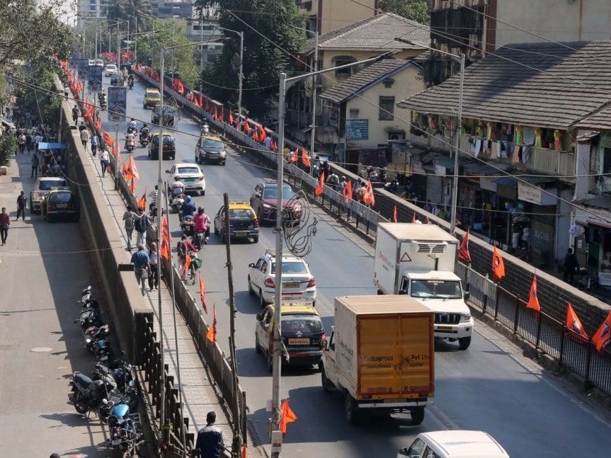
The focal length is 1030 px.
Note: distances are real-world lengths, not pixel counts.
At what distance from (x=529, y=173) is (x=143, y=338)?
20979 millimetres

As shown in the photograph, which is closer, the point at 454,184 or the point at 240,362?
the point at 240,362

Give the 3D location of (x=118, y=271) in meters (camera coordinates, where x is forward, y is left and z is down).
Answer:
(31.51, 5.68, 1.29)

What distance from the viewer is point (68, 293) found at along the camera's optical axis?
37725 mm

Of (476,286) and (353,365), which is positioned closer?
(353,365)

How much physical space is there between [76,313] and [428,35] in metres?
48.1

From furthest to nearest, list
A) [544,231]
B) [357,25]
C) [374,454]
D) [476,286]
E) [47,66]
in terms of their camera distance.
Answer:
[357,25], [47,66], [544,231], [476,286], [374,454]

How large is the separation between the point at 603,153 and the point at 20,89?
105 feet

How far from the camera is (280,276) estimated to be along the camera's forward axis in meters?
19.6

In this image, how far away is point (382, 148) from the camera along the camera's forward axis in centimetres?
6511

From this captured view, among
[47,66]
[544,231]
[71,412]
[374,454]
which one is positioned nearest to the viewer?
[374,454]

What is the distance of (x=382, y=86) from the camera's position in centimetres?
6523

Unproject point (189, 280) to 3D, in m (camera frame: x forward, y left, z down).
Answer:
(32.79, 3.67, 1.64)

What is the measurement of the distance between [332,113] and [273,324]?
159ft

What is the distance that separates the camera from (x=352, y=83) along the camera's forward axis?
6727 cm

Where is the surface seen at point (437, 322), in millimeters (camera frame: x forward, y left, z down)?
(26131, -3336, 2368)

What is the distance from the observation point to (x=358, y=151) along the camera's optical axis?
65075mm

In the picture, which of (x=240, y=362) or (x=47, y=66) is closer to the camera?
(x=240, y=362)

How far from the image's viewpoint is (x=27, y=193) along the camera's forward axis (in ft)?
208

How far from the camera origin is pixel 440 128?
165 feet

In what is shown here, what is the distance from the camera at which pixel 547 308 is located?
27590mm

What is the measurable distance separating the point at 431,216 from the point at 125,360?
47.0 ft

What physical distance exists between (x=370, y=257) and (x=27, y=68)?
117 feet
